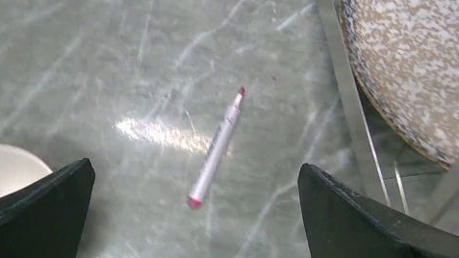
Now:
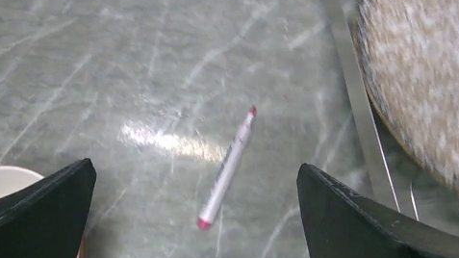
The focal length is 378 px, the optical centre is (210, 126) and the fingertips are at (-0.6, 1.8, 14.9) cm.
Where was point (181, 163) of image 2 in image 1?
[171, 144]
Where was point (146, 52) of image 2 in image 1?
[136, 34]
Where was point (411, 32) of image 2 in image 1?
[397, 12]
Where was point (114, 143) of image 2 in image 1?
[105, 125]
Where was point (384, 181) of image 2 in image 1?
[370, 161]
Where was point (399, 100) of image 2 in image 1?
[384, 78]
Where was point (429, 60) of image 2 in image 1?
[414, 39]
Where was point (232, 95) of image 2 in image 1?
[221, 77]
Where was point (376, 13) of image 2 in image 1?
out of view
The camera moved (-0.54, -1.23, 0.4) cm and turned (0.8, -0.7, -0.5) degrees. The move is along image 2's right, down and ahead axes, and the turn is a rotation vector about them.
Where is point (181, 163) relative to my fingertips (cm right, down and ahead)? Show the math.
In image 1: (171, 144)
Lens distortion: small
Without the rotation = (171, 144) rotated by (-0.8, 0.7, 0.5) degrees = (175, 149)
Parallax in y = 149 - 163 = -14 px
Pixels from centre = 149 - 126 = 23 px
Depth = (focal length · move down - pixels from centre · move ahead) / parallax = (378 · (-1.23) - 23 · 0.4) / (-14) = (-464.94 - 9.2) / (-14) = -474.14 / (-14) = 33.9 cm
Right of the camera = (x - centre x) · depth / focal length = (181 - 210) · 33.9 / 378 = -2.6 cm
Down from the camera = (y - centre y) · depth / focal length = (163 - 126) · 33.9 / 378 = 3.3 cm
From the fingertips = (right, down, depth) - fingertips = (-2.6, 3.3, 33.9) - (-0.6, 1.8, 14.9) = (-2.0, 1.5, 19.0) cm
Between the fingers? no
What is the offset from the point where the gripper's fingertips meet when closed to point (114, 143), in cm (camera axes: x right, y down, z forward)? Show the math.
In image 1: (105, 125)
Lens distortion: small
Without the rotation = (105, 125) rotated by (-0.8, 0.7, 0.5) degrees = (110, 129)
Parallax in y = 129 - 143 = -14 px
Pixels from centre = 129 - 126 = 3 px
Depth = (focal length · move down - pixels from centre · move ahead) / parallax = (378 · (-1.23) - 3 · 0.4) / (-14) = (-464.94 - 1.2) / (-14) = -466.14 / (-14) = 33.3 cm
Right of the camera = (x - centre x) · depth / focal length = (114 - 210) · 33.3 / 378 = -8.5 cm
Down from the camera = (y - centre y) · depth / focal length = (143 - 126) · 33.3 / 378 = 1.5 cm
From the fingertips = (right, down, depth) - fingertips = (-8.5, 1.5, 33.3) - (-0.6, 1.8, 14.9) = (-7.9, -0.3, 18.4) cm
Between the fingers? no
